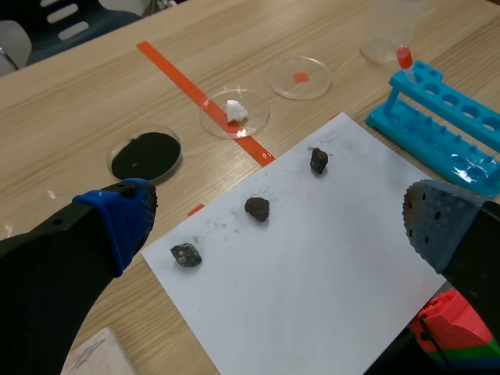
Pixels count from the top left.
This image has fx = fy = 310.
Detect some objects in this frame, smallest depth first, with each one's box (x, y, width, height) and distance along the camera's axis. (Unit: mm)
- red plastic block: [409, 289, 84, 63], 232 mm
- dark rock: [171, 243, 31, 24], 282 mm
- test tube: [396, 45, 20, 39], 284 mm
- white paper sheet: [143, 113, 301, 262], 295 mm
- dark rock: [245, 197, 25, 26], 312 mm
- dark rock: [310, 148, 18, 26], 339 mm
- blue test tube rack: [366, 61, 134, 136], 341 mm
- petri dish: [106, 126, 76, 58], 368 mm
- white cotton piece: [225, 100, 23, 22], 389 mm
- petri dish: [199, 88, 71, 50], 411 mm
- clear plastic cup: [360, 0, 69, 63], 419 mm
- petri dish: [268, 56, 64, 44], 442 mm
- red plastic block: [294, 72, 15, 11], 443 mm
- dark chair: [0, 0, 141, 65], 896 mm

